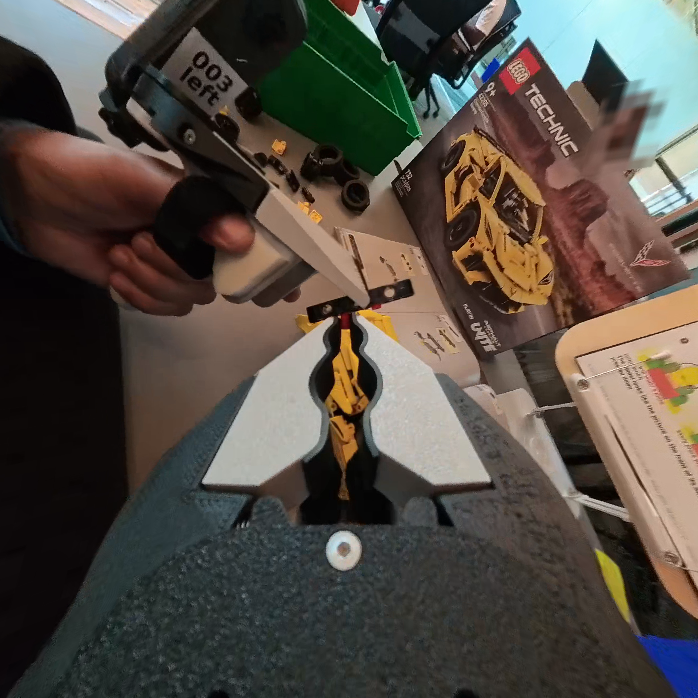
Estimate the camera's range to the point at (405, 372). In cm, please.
10

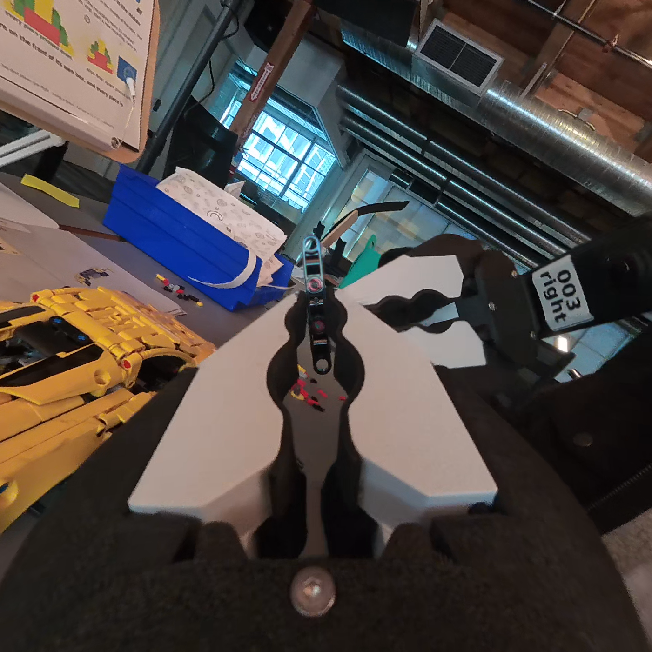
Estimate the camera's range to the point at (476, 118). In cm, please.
356

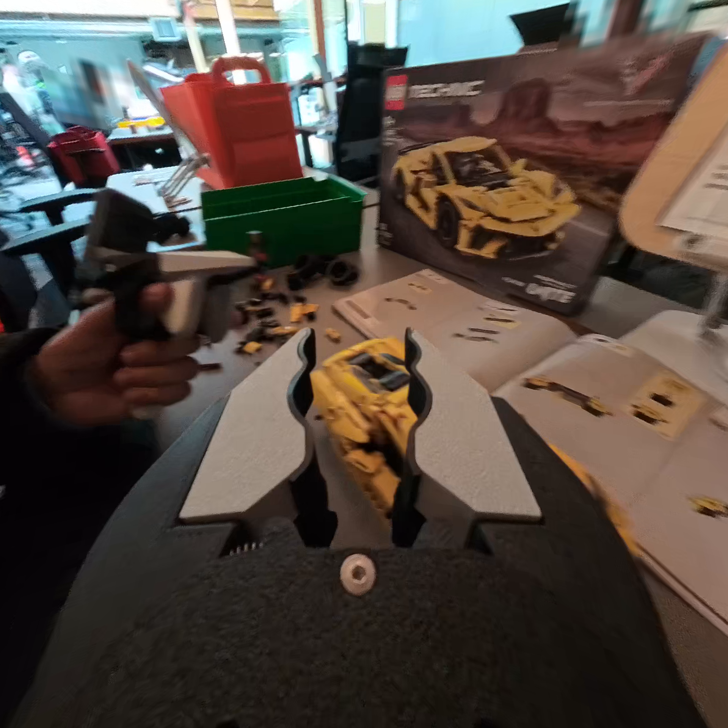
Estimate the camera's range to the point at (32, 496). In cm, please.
23

